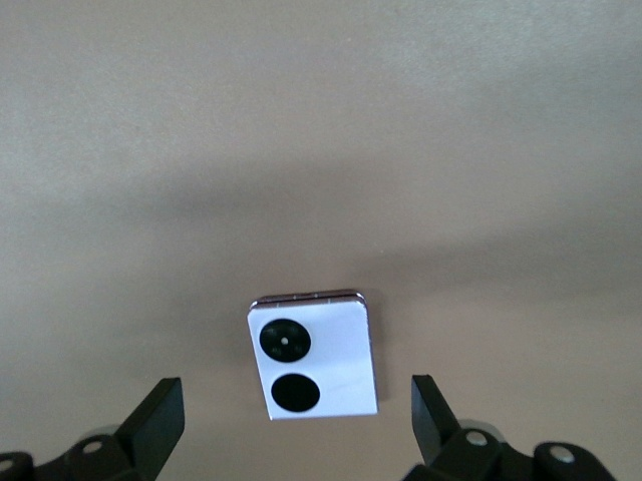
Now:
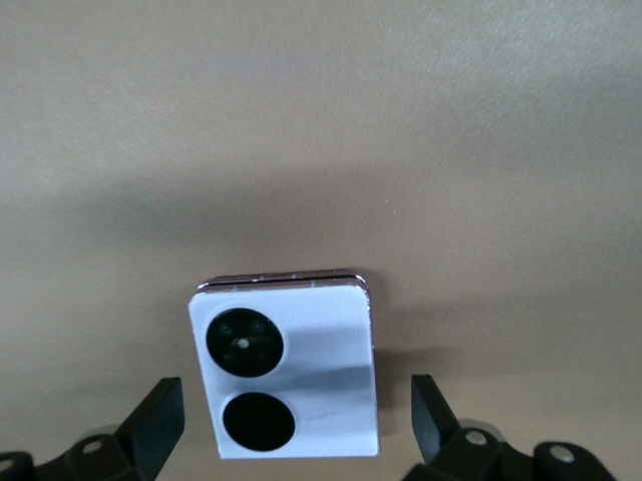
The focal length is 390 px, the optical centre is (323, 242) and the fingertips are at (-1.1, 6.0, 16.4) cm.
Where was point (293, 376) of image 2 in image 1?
[318, 362]
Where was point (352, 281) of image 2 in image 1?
[355, 298]
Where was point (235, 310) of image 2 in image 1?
[278, 319]
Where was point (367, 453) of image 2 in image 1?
[369, 412]
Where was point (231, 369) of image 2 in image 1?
[276, 358]
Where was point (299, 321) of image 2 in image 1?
[321, 326]
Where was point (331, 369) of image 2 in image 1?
[343, 357]
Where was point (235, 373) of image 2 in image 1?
[279, 360]
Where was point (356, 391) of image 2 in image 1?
[361, 371]
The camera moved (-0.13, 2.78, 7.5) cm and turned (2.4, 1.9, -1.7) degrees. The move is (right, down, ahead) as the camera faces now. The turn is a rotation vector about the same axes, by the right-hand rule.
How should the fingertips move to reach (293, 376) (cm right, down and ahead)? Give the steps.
Match in image 1: (318, 362)
Lens distortion: small
Without the rotation = (318, 362) rotated by (-2.4, -1.9, 1.7) degrees = (301, 380)
Parallax in x = 301 − 293 = 8 px, too small to triangulate
Estimated depth ≈ 15.6 cm
Right of the camera = (x − centre x) × depth / focal length = (293 − 323) × 15.6 / 390 = -1.2 cm
Down from the camera = (y − centre y) × depth / focal length = (376 − 242) × 15.6 / 390 = 5.4 cm
From the fingertips = (right, down, depth) − fingertips = (-1.2, 5.4, 15.6) − (-1.1, 6.0, 16.4) = (-0.1, -0.6, -0.8) cm
Is that point where the fingertips would close? yes
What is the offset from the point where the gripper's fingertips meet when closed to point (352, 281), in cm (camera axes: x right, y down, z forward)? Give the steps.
Match in image 1: (355, 298)
Lens distortion: small
Without the rotation = (355, 298) rotated by (-2.4, -1.9, 1.7) degrees = (340, 315)
Parallax in y = 315 − 281 = 34 px
Pixels from centre = 315 − 242 = 73 px
Depth = (focal length × move down − pixels from centre × move ahead) / parallax = (390 × 2.78 − 73 × 7.5) / 34 = (1084.2 − 547.5) / 34 = 536.7 / 34 = 15.8 cm
Right of the camera = (x − centre x) × depth / focal length = (352 − 323) × 15.8 / 390 = 1.2 cm
Down from the camera = (y − centre y) × depth / focal length = (281 − 242) × 15.8 / 390 = 1.6 cm
From the fingertips = (right, down, depth) − fingertips = (1.2, 1.6, 15.8) − (-1.1, 6.0, 16.4) = (2.3, -4.4, -0.6) cm
Is that point where the fingertips would close? no
